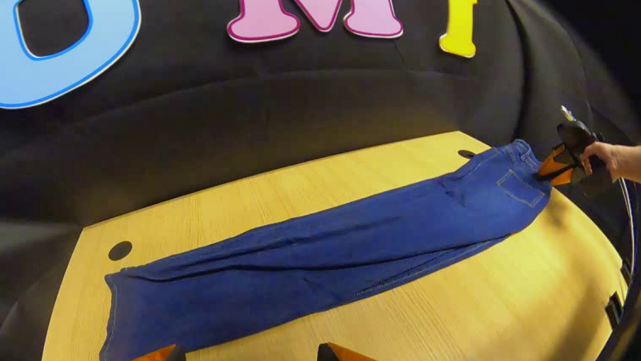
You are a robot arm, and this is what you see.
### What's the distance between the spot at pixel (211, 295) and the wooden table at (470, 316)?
34.6 cm

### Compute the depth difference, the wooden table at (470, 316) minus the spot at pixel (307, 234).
-14.5 cm

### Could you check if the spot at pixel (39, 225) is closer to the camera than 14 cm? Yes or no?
no

